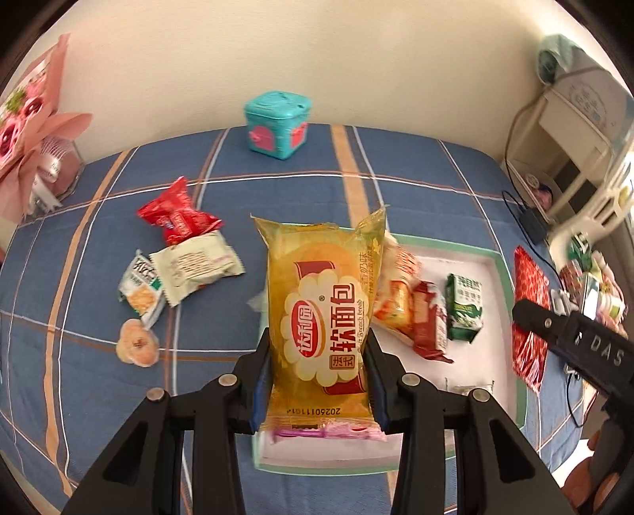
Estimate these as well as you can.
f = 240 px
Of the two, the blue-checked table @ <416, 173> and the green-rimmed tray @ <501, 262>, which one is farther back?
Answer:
The blue-checked table is farther.
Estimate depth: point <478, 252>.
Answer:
About 26.4 centimeters.
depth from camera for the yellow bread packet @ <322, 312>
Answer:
It's about 9.0 centimeters away.
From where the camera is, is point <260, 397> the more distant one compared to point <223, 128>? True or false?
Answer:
false
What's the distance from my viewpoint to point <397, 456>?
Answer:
I'd say 17.3 centimeters.
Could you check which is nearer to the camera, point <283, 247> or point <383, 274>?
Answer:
Point <283, 247> is closer to the camera.
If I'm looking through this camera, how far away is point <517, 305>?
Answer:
The camera is 12.5 centimeters from point <517, 305>.
